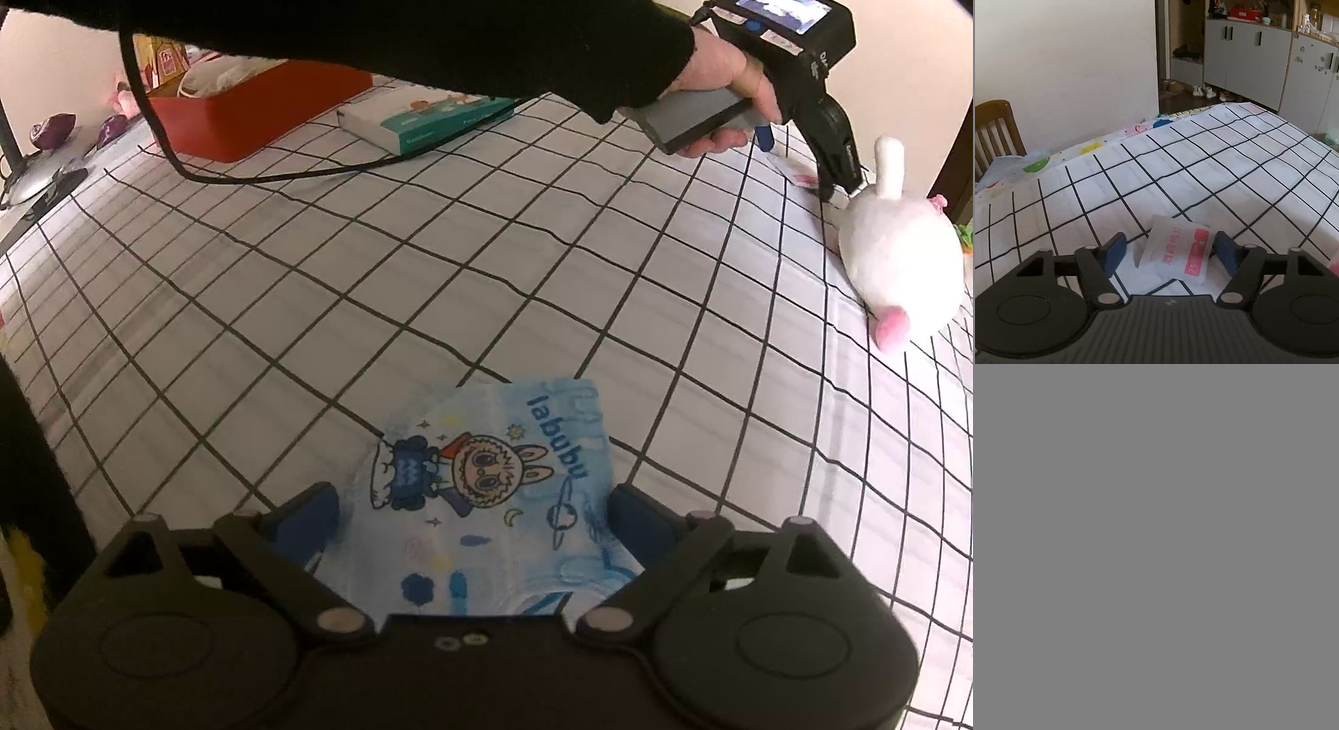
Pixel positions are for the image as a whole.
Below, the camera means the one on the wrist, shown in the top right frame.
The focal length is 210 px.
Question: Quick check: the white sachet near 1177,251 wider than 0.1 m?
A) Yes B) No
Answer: B)

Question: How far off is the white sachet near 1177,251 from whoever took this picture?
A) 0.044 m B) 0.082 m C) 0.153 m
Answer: C)

